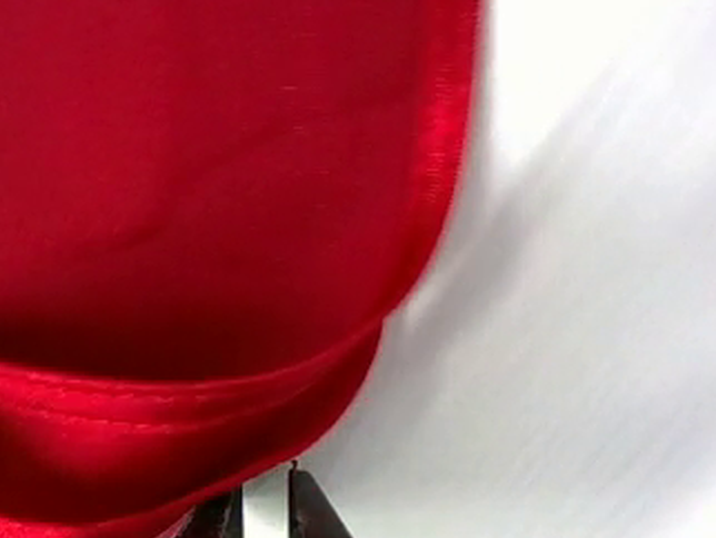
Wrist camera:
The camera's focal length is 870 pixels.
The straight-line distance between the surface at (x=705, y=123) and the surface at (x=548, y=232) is 2.5 centimetres.
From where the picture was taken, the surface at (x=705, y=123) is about 12.5 centimetres away.
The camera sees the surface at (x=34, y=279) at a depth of 13.6 centimetres.
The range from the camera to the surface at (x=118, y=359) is 13.8 centimetres.
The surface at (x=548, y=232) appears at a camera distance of 13.1 centimetres.
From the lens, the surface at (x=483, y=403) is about 14.2 centimetres away.
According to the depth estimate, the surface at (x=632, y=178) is 12.8 centimetres from the camera.
